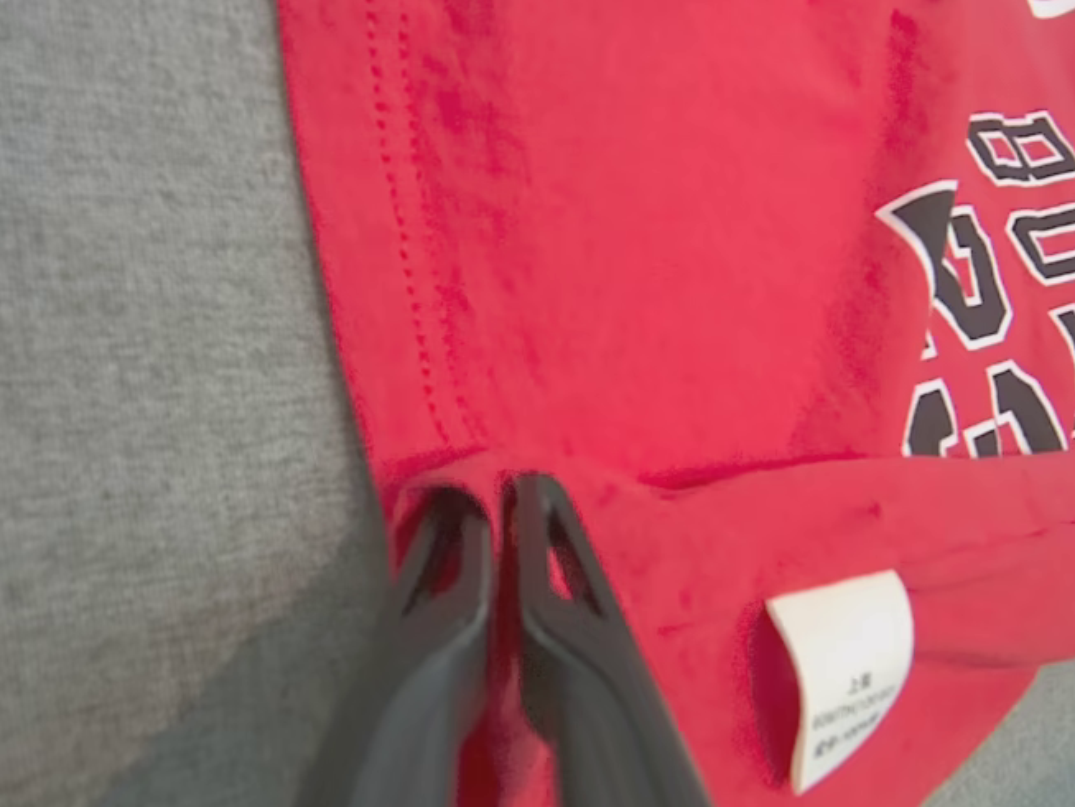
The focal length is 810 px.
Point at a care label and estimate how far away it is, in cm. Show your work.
Location: (845, 671)
Opposite edges: (835, 583), (859, 748)
Size in the image = sqrt((859 - 835)^2 + (748 - 583)^2) = 167 px
True size ≈ 2.7 cm
Depth = focal length * true size / size in the image = 810 * 2.7 / 167 = 13.1 cm
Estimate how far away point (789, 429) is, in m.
0.154
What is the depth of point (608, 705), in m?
0.072
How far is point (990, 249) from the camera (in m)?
0.221
